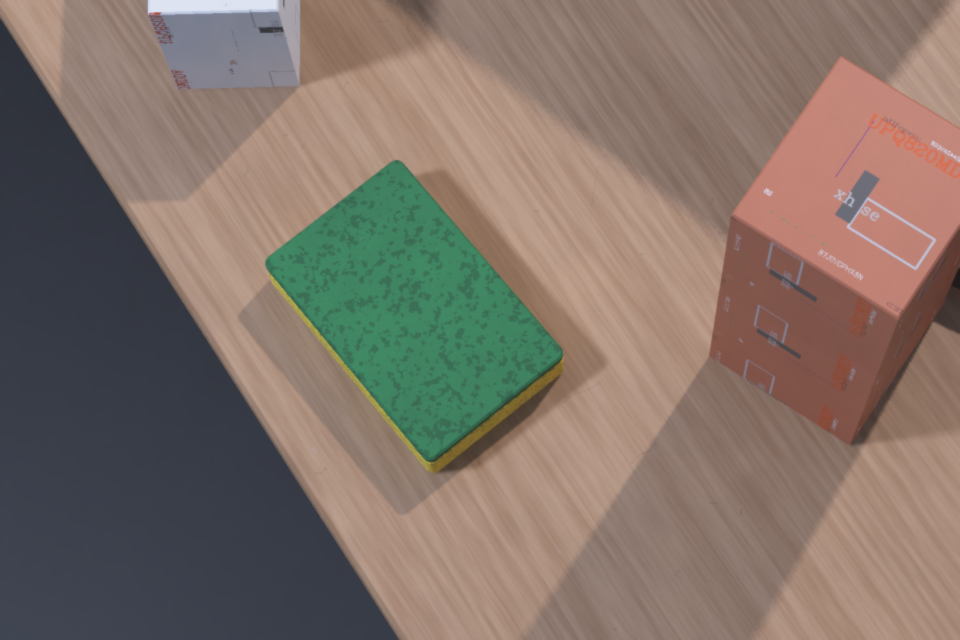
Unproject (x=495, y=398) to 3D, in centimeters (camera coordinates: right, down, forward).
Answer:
(0.6, 3.3, 113.0)

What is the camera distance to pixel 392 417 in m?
1.130

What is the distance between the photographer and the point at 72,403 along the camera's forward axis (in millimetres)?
2056

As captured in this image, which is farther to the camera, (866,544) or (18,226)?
(18,226)

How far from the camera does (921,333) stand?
44.96 inches

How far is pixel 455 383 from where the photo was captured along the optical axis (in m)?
1.133

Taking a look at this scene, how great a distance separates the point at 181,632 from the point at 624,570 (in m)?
0.922

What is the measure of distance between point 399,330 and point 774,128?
0.623 feet

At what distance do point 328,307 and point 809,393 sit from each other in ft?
0.668

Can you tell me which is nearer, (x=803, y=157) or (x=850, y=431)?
(x=803, y=157)

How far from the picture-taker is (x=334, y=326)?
1.142 meters

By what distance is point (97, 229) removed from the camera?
2094 millimetres

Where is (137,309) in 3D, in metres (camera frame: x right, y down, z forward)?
(-0.261, -0.008, 2.075)

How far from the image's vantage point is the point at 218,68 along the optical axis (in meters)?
1.178

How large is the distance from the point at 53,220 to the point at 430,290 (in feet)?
3.293

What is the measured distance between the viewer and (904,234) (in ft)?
3.186

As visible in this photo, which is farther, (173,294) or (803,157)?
(173,294)
